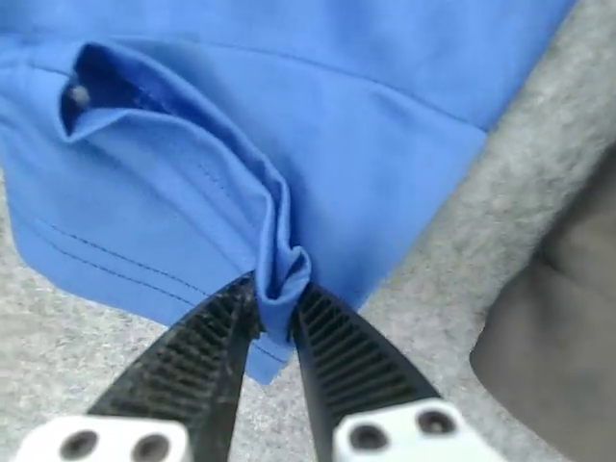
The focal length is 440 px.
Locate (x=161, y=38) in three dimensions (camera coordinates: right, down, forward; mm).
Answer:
(-40, -52, 122)

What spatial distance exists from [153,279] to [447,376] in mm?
115

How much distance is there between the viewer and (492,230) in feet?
0.486

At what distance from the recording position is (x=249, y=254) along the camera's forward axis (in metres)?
0.135

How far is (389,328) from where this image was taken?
0.161 m

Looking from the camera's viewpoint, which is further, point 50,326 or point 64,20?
point 50,326

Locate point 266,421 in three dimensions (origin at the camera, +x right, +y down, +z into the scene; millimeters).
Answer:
(-15, 78, 175)

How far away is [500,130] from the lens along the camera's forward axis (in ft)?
0.447

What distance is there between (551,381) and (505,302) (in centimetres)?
2.5

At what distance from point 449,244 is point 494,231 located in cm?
1.5

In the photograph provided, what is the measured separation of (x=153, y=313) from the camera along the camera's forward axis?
15.1cm

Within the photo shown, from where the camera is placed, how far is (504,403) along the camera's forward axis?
5.23 inches

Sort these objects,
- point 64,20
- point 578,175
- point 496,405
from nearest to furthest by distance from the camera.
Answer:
point 64,20 < point 578,175 < point 496,405

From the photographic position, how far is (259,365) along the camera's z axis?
0.511ft

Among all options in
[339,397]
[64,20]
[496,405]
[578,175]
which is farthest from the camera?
[496,405]

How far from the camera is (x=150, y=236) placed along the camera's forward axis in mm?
141

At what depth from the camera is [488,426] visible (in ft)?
0.586

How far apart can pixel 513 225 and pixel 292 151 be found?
0.260ft

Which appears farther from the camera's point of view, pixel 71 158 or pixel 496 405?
pixel 496 405

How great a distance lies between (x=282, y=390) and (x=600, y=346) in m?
0.107

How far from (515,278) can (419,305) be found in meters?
0.033

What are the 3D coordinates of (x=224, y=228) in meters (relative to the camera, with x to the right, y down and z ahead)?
(-0.024, 0.001, 0.133)

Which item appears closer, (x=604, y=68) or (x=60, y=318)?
(x=604, y=68)
